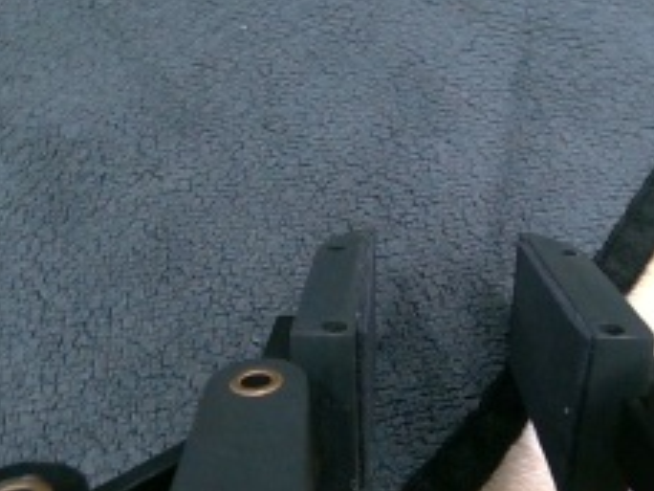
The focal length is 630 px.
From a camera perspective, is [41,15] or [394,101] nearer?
[394,101]

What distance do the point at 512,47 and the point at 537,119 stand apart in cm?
3.0

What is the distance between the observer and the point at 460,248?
0.366ft

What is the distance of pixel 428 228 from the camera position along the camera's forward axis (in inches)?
4.59

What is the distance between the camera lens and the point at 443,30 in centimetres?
16.2

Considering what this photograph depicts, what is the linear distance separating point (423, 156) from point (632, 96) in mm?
56

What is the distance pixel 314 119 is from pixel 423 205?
0.039 metres

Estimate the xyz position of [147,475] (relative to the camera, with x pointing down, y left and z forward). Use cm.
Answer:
(2.5, 1.9, 6.9)

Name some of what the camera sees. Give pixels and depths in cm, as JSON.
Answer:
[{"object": "towel", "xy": [147, 104], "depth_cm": 15.4}]

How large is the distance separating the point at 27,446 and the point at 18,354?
1.6 cm

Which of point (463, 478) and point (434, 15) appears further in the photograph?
point (434, 15)

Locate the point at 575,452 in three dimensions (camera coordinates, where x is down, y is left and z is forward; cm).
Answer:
(2.5, -3.0, 7.2)

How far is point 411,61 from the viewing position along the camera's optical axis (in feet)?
0.515

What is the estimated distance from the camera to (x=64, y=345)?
10.8cm

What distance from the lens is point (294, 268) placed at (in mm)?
115

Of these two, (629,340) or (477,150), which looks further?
(477,150)

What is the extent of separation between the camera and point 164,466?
0.230 feet

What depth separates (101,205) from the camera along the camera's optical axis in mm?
131
